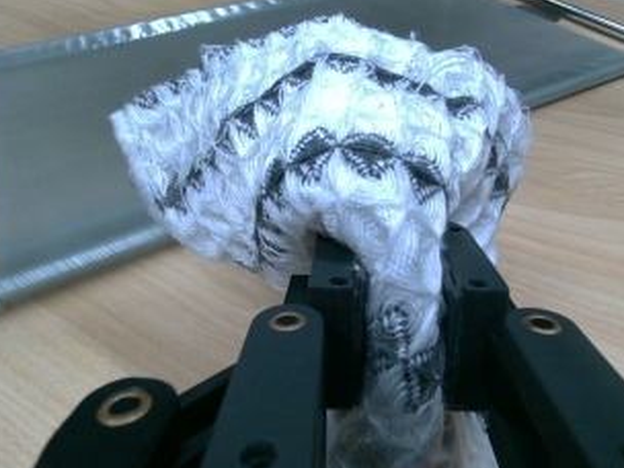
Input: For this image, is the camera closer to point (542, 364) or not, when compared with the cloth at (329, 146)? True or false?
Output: true
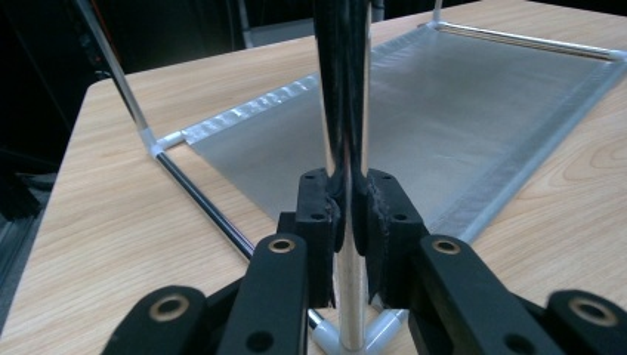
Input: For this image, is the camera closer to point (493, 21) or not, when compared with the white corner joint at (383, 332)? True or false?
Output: false
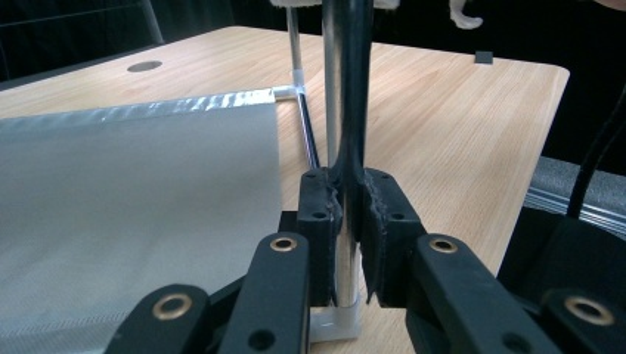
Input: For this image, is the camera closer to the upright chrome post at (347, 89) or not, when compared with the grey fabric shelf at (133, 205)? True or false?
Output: true
